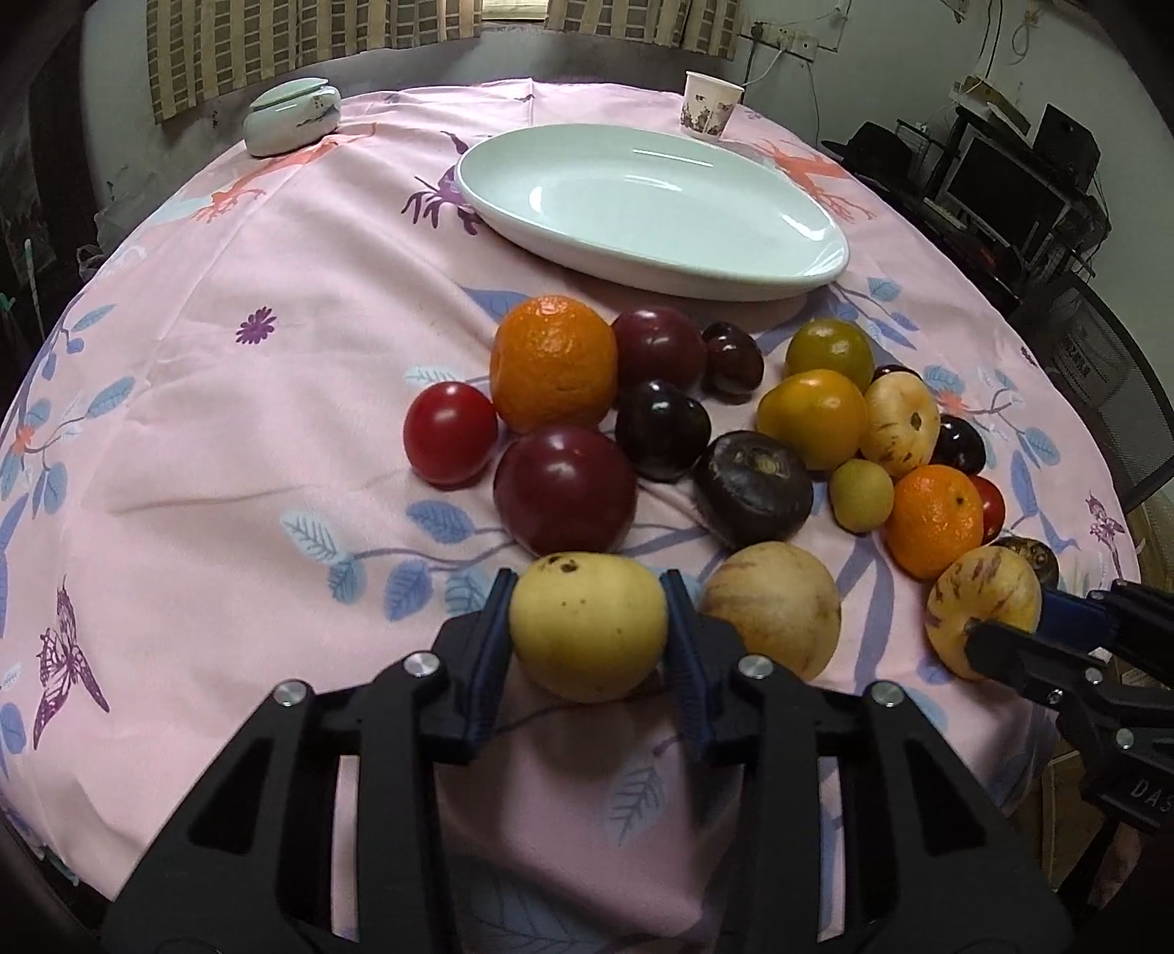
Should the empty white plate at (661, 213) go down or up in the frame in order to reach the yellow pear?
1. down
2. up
1. down
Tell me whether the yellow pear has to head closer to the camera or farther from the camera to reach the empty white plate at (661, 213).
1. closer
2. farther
2. farther
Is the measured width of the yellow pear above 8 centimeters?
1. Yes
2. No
2. No
